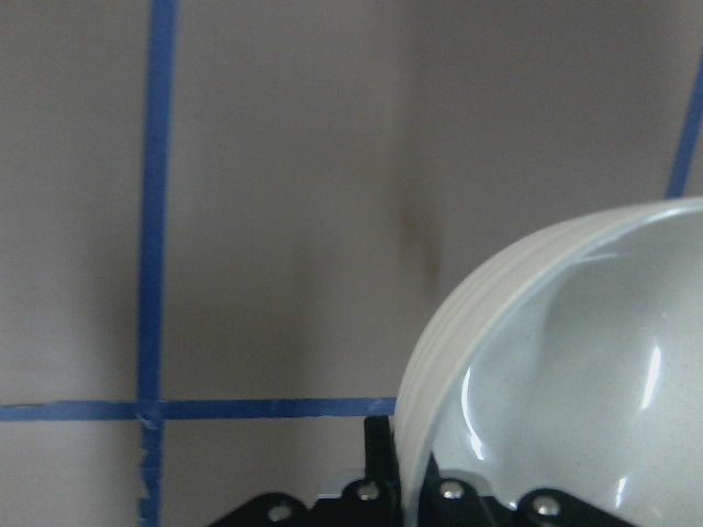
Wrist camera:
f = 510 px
the depth at the surface at [477, 256]?
Answer: approximately 257 mm
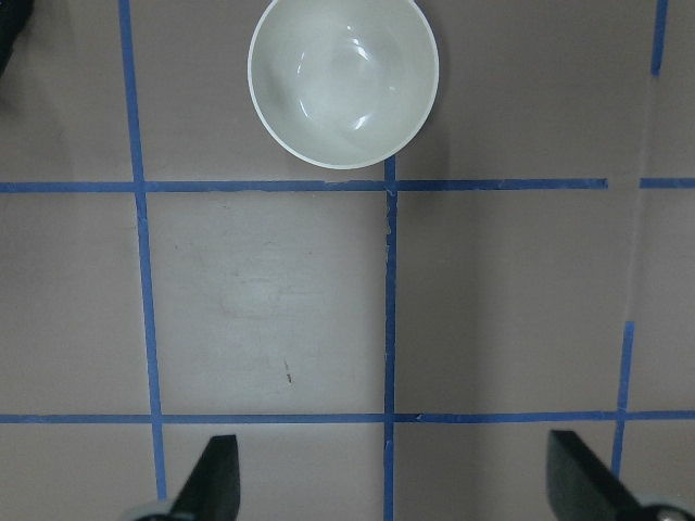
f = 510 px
the depth at the surface at [19, 345]?
Answer: approximately 530 mm
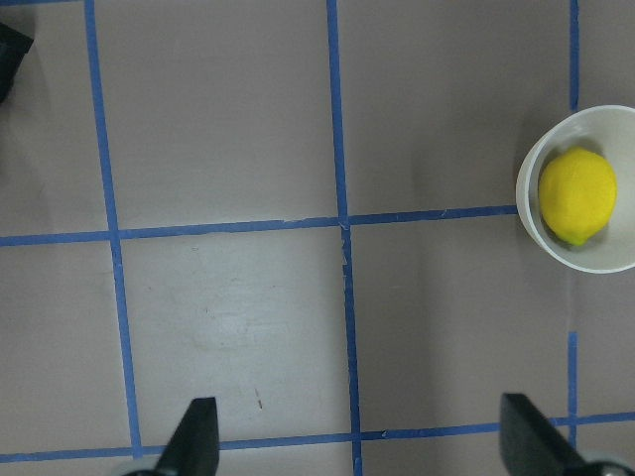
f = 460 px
the depth at the surface at [544, 219]?
Answer: approximately 484 mm
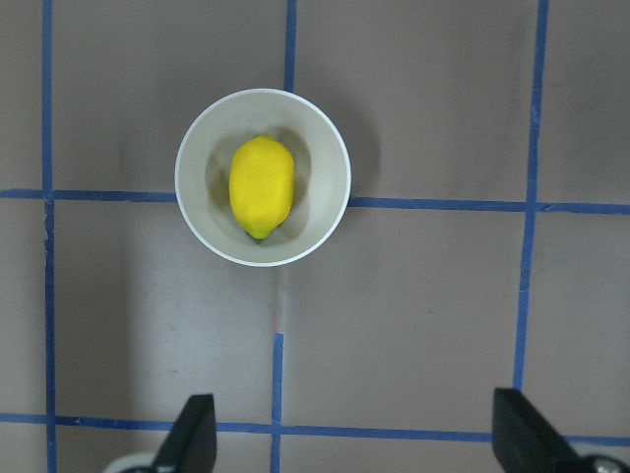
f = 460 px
the depth at the surface at [476, 380]?
Answer: approximately 469 mm
